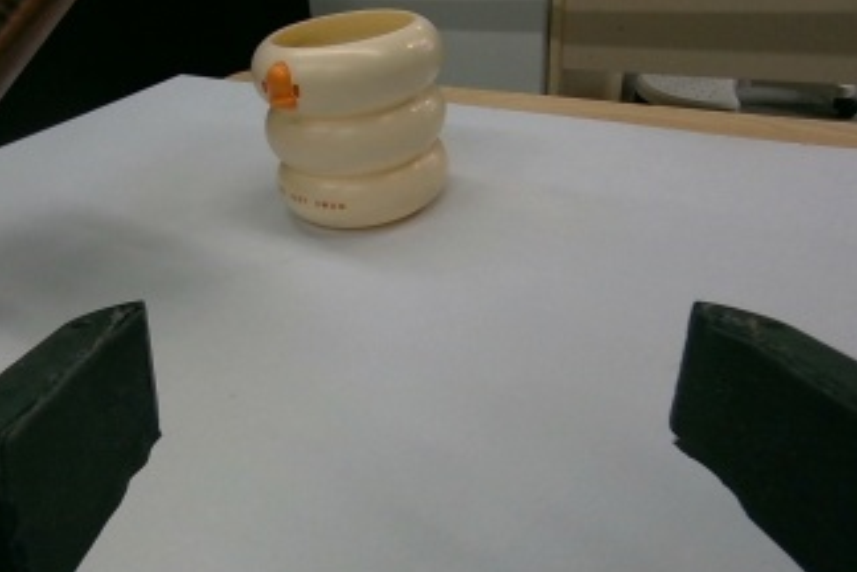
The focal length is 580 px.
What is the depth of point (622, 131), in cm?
38.8
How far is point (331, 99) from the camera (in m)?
0.276
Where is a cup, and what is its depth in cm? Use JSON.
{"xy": [345, 70], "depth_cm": 27.0}
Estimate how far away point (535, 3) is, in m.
1.351
